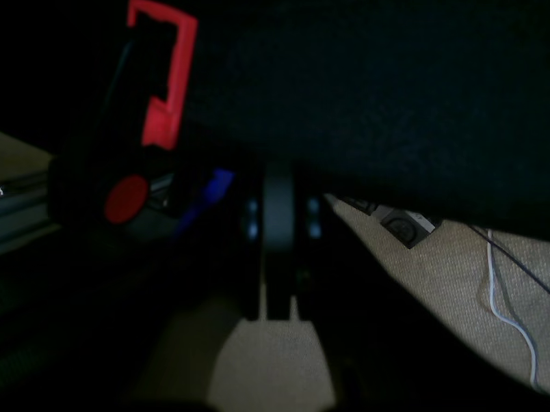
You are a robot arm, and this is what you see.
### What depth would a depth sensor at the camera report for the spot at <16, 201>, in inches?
15.6

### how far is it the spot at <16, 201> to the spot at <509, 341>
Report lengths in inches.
38.1

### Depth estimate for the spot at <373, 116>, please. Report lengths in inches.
4.7

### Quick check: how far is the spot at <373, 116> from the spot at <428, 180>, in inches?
1.0

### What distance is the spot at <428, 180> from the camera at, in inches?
4.6

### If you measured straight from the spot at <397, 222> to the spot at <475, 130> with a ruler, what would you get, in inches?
30.6

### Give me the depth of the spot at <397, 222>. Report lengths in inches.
33.4

